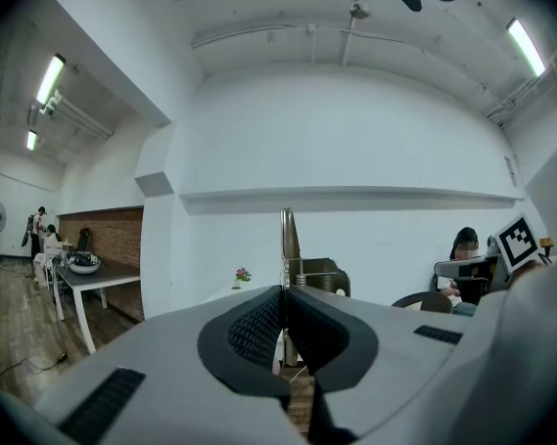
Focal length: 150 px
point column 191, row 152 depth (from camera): 118.4 centimeters
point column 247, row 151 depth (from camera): 111.9 centimeters
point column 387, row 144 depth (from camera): 100.9 centimeters
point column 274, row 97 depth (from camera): 117.3 centimeters
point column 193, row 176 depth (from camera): 114.8 centimeters
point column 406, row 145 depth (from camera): 98.9 centimeters
